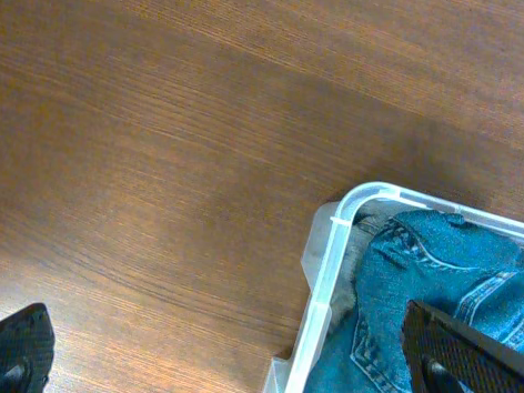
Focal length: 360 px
the jeans located at [440, 261] distance along gripper axis (inches): 4.8
side offset the jeans located at [440, 261] (inches; count left as positive): -5.5
